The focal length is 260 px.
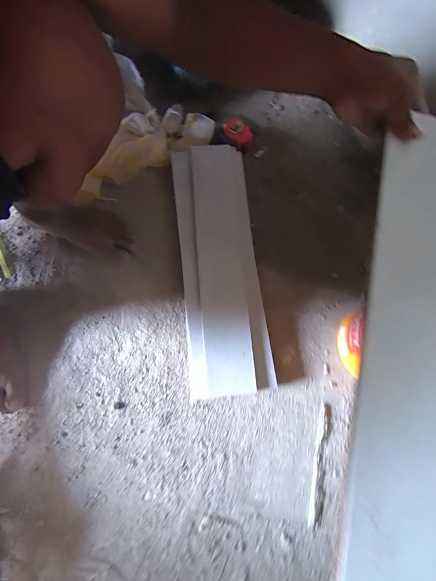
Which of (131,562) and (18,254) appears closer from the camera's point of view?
(131,562)

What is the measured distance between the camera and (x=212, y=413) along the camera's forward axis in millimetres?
451

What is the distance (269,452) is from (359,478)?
0.236 metres

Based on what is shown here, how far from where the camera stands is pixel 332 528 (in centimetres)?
39.9

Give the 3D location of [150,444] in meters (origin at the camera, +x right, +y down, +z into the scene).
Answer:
(-0.115, 0.261, 0.439)

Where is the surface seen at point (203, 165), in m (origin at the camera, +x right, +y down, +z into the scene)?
(-0.031, -0.265, 0.550)

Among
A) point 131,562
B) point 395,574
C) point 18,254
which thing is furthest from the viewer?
point 18,254

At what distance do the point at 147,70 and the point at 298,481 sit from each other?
881 mm

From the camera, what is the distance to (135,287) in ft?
1.692

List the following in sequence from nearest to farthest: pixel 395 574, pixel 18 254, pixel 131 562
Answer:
pixel 395 574 < pixel 131 562 < pixel 18 254

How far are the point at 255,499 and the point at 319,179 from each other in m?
0.633

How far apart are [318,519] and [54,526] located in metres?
0.414

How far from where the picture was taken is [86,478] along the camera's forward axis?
0.427 meters

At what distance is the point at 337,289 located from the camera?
50.7cm

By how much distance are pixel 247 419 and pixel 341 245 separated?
0.385 m

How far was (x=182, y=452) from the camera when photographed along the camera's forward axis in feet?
1.429

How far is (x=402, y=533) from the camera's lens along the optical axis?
0.216 meters

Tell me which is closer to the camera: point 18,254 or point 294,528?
point 294,528

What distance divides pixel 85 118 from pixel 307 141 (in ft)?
1.896

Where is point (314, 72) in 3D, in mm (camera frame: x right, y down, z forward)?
(106, -239, 285)

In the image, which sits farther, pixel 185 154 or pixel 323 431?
pixel 185 154

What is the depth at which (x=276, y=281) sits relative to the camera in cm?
51.7

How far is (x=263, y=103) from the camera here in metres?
0.672
